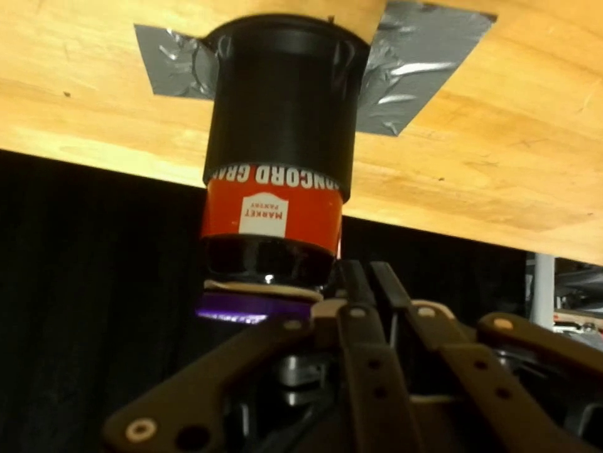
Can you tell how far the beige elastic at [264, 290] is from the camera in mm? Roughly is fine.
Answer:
In this image, the depth of the beige elastic at [264, 290] is roughly 204 mm.
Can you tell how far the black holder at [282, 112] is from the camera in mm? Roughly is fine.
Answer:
In this image, the depth of the black holder at [282, 112] is roughly 218 mm.
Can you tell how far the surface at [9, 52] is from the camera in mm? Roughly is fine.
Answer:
In this image, the depth of the surface at [9, 52] is roughly 264 mm.
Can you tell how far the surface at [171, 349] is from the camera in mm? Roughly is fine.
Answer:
In this image, the depth of the surface at [171, 349] is roughly 603 mm.
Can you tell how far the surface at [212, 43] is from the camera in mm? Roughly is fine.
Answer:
In this image, the depth of the surface at [212, 43] is roughly 237 mm.
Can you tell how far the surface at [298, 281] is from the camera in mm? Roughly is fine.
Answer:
In this image, the depth of the surface at [298, 281] is roughly 208 mm.
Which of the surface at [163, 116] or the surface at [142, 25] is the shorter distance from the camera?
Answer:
Checking the surface at [163, 116] against the surface at [142, 25], the one with less depth is the surface at [142, 25].
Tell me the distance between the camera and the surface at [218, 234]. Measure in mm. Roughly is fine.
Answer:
The surface at [218, 234] lies at roughly 209 mm from the camera.
